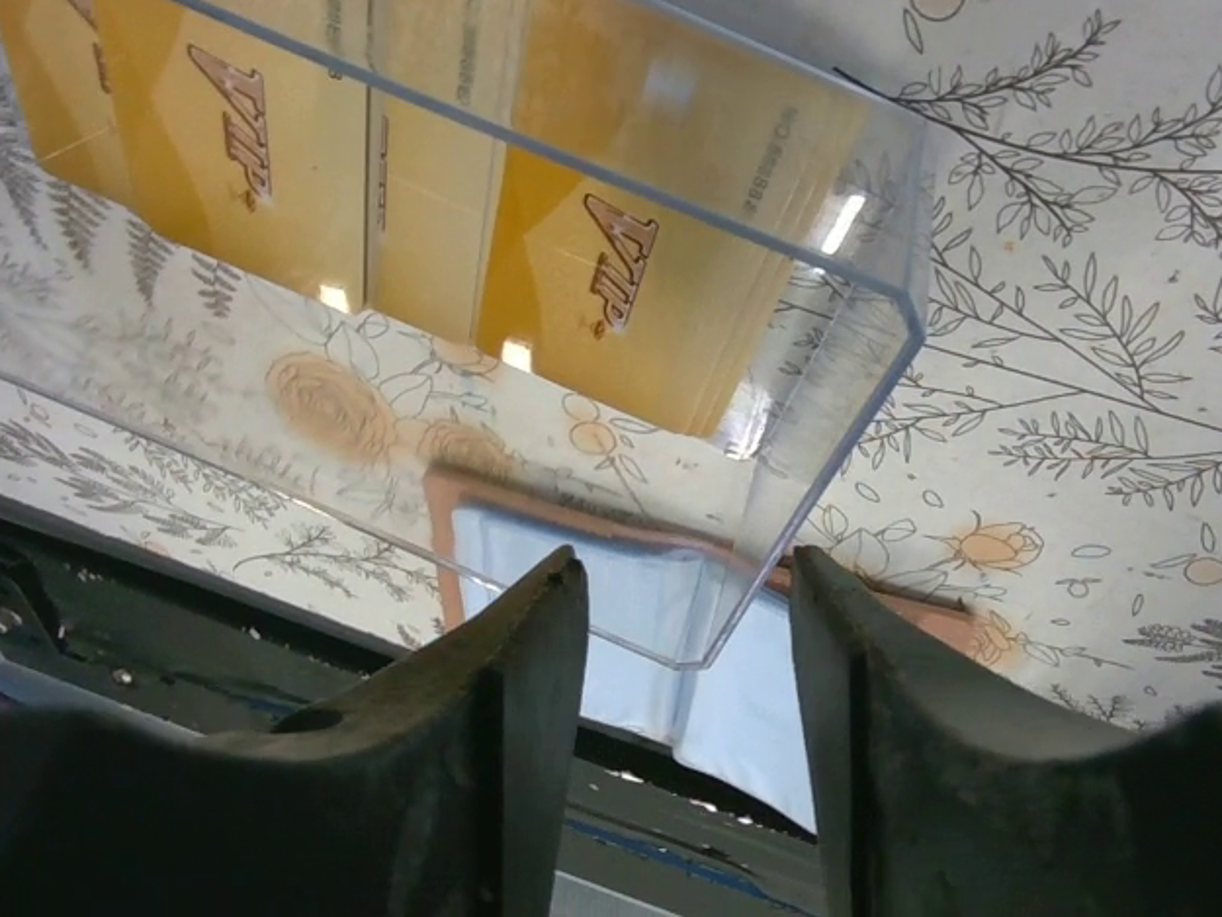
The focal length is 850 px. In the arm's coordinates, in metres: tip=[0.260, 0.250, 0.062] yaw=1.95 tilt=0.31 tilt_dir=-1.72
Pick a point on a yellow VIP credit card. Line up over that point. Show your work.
Yellow VIP credit card: at (88, 155)
Where the gripper would land: (755, 378)
Gap right in the picture ≈ -0.161 m
Gap up in the picture ≈ 0.037 m
Picture right, in the arm's axes = (cos(yaw), sin(yaw)) = (cos(1.95), sin(1.95)) = (-0.370, 0.929)
Picture up, in the arm's axes = (-sin(yaw), cos(yaw)) = (-0.929, -0.370)
Move = gap right · picture right + gap up · picture up = -0.161 · (-0.370, 0.929) + 0.037 · (-0.929, -0.370) = (0.025, -0.163) m
Target = tip + move = (0.260, 0.250) + (0.025, -0.163) = (0.285, 0.087) m
Distance to move = √(0.025² + (-0.163)²) = 0.165 m
Lined up to begin with (within 0.02 m)? 0.165 ≥ 0.02, so no
